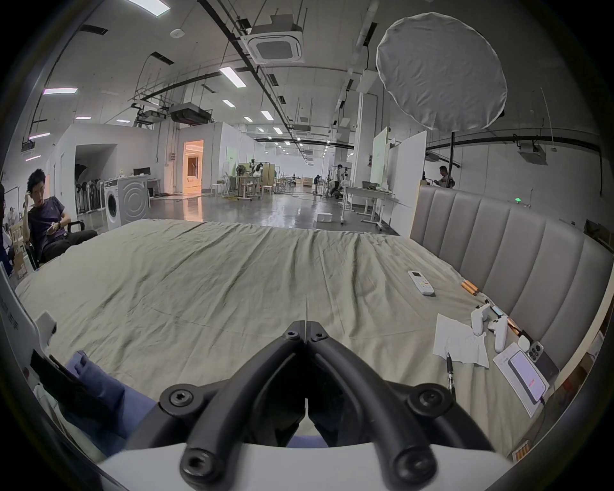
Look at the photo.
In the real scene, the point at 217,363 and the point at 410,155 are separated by 3.45 m, point to point.
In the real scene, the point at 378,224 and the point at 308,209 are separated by 1.83 m, point to point.
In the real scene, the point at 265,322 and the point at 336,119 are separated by 8.26 m, point to point.
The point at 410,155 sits 2.53 m from the camera.
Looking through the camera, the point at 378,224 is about 3.54 m away.
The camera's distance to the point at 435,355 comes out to 0.26 m.
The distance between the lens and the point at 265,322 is 0.35 m.
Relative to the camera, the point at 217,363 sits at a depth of 0.23 m.
